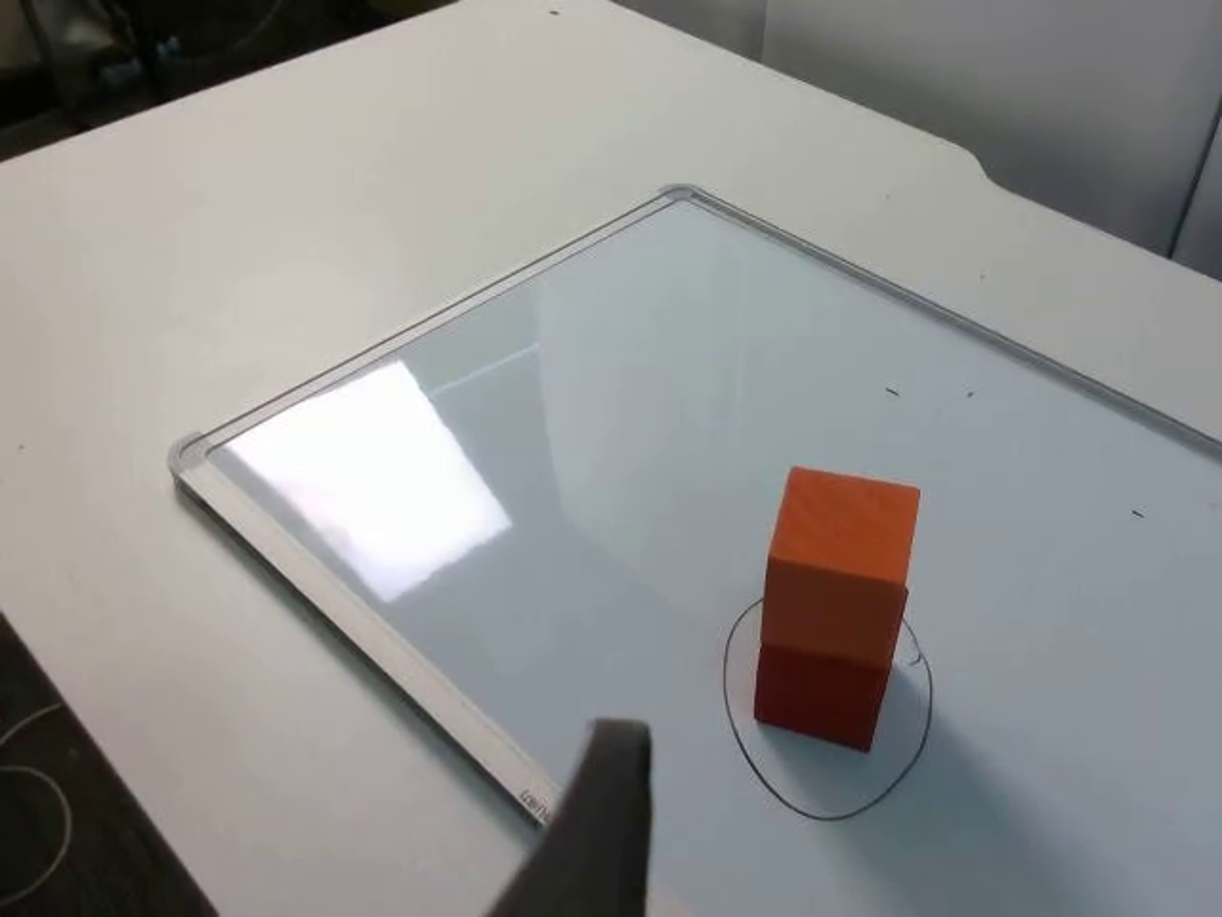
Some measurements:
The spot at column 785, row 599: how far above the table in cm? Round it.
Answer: 9 centimetres
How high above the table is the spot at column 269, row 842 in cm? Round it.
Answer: 0 centimetres
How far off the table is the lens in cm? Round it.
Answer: 41 centimetres
